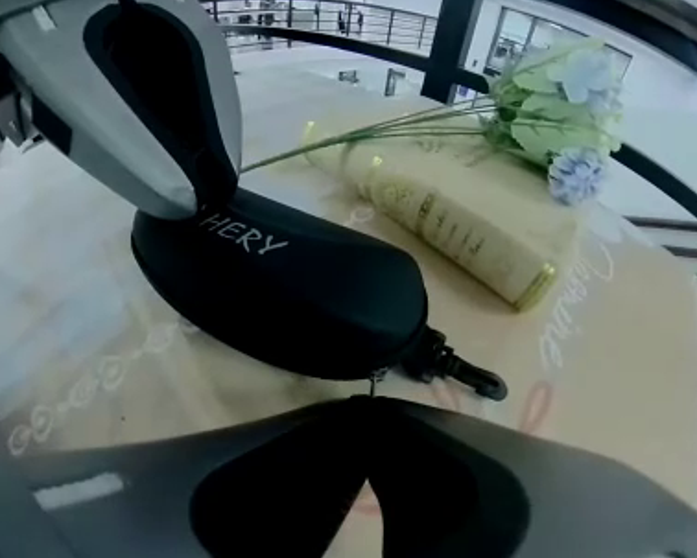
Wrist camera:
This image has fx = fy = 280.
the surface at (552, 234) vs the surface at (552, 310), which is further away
The surface at (552, 310)
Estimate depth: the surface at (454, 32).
0.346 m
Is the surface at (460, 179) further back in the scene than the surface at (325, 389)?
Yes
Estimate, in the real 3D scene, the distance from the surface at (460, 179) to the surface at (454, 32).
0.409 m
